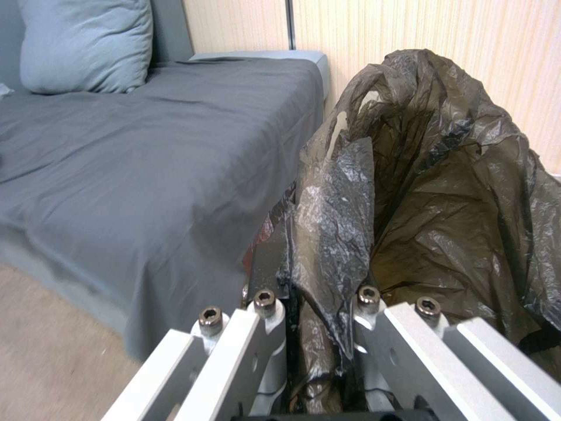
**Question:** In three-dimensional space, how far apart are the trash bin at <450, 221> and the spot at <391, 44>?
**Answer:** Approximately 0.778 metres

**Question:** In three-dimensional space, how far apart are the spot at <335, 196> and the spot at <460, 33>?
**Answer:** Approximately 0.834 metres

**Question:** In three-dimensional space, how far apart are the spot at <300, 269> and the spot at <461, 391>?
**Answer:** Approximately 0.059 metres

